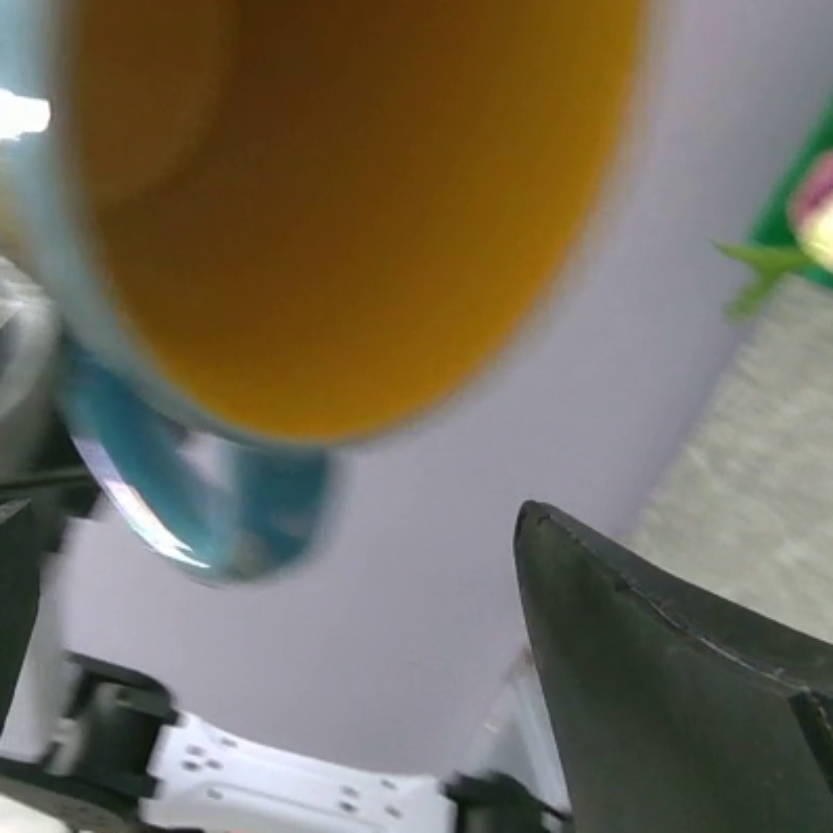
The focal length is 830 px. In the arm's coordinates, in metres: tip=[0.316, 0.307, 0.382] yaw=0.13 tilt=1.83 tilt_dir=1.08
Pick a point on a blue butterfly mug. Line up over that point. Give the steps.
Blue butterfly mug: pixel (294, 160)
Going straight down, the gripper lands at: (277, 520)
Error right in the image ≈ 0.060 m
Error up in the image ≈ 0.017 m
Image right, in the arm's axes = (cos(yaw), sin(yaw)) = (cos(0.13), sin(0.13)) = (0.992, 0.130)
Image up, in the arm's axes = (-sin(yaw), cos(yaw)) = (-0.130, 0.992)
Move = error right × image right + error up × image up = 0.060 × (0.992, 0.130) + 0.017 × (-0.130, 0.992) = (0.057, 0.025) m
Target = tip + move = (0.316, 0.307) + (0.057, 0.025) = (0.373, 0.332) m
Distance to move = √(0.057² + 0.025²) = 0.062 m
Lined up to begin with (within 0.02 m)? 0.062 ≥ 0.02, so no
